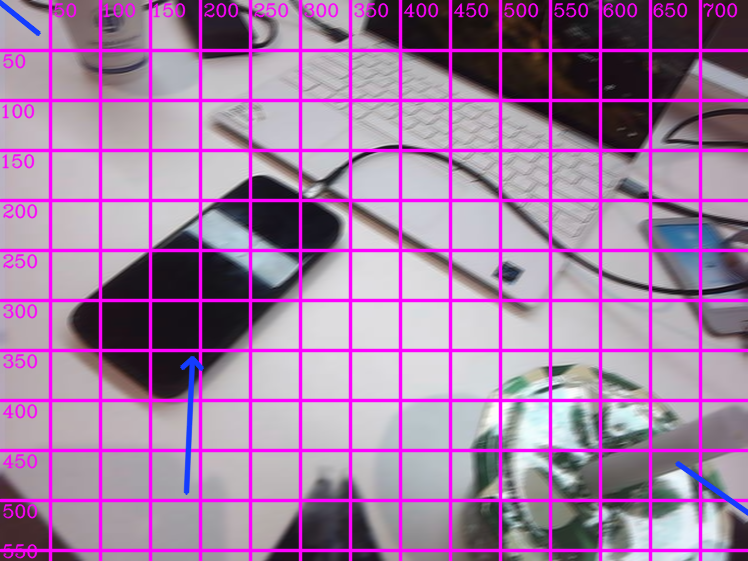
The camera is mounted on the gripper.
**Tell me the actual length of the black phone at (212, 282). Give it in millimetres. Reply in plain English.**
The length of the black phone at (212, 282) is about 164 mm.

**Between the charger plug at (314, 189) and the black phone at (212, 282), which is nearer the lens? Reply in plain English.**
In the depth comparison of the black phone at (212, 282) and the charger plug at (314, 189), the closer one is the black phone.

